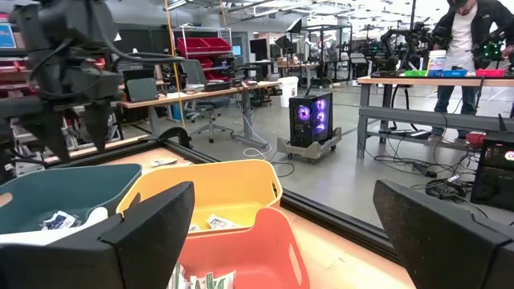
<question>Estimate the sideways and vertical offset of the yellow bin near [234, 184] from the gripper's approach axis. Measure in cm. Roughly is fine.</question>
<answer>left 5 centimeters / down 16 centimeters</answer>
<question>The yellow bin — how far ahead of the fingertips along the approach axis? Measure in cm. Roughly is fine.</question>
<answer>29 centimeters</answer>
